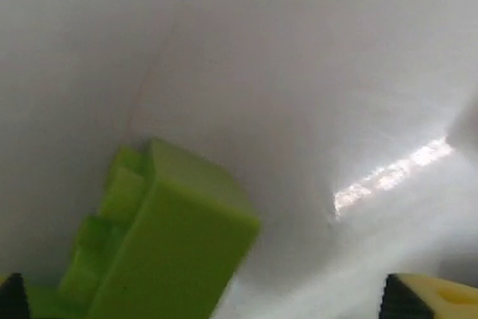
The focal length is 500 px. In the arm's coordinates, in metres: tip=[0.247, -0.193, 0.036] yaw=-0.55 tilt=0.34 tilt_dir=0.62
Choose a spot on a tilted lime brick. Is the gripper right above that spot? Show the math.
Tilted lime brick: at (168, 268)
Where the gripper would land: (201, 299)
Gap right in the image ≈ -0.007 m
Gap up in the image ≈ 0.012 m
Image right, in the arm's axes = (cos(yaw), sin(yaw)) = (cos(-0.55), sin(-0.55)) = (0.853, -0.523)
Image up, in the arm's axes = (-sin(yaw), cos(yaw)) = (0.523, 0.853)
Move = gap right × image right + gap up × image up = -0.007 × (0.853, -0.523) + 0.012 × (0.523, 0.853) = (0.000, 0.014) m
New position = tip + move = (0.247, -0.193) + (0.000, 0.014) = (0.247, -0.179) m
Length of the move = √(0.000² + 0.014²) = 0.014 m
Lined up (within 0.02 m)? 0.014 < 0.02, so yes
